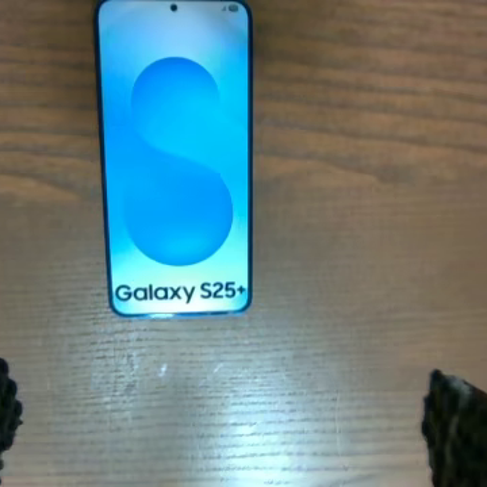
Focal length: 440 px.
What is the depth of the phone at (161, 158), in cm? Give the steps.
Actual size ≈ 7.4 cm
Opposite edges: (102, 158), (250, 158)
Apparent size = 250 − 102 = 148 px
Distance = focal length × actual size / apparent size = 440 × 7.4 / 148 = 22.0 cm
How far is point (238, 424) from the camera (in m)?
0.26
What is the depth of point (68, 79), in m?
0.21
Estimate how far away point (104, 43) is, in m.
0.21
